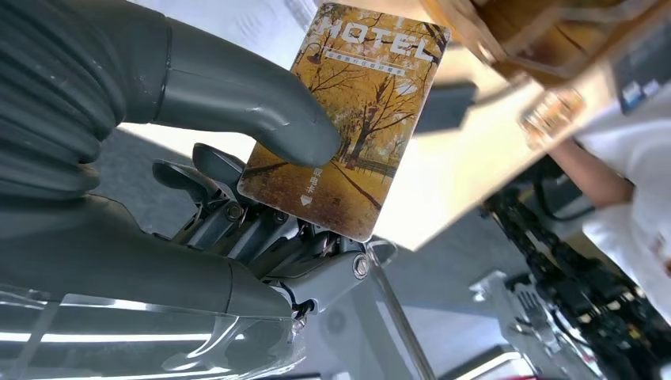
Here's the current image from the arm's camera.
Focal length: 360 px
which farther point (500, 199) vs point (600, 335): Point (500, 199).
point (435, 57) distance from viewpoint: 0.14 m.
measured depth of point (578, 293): 2.01 m.
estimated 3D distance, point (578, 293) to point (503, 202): 0.69 m.
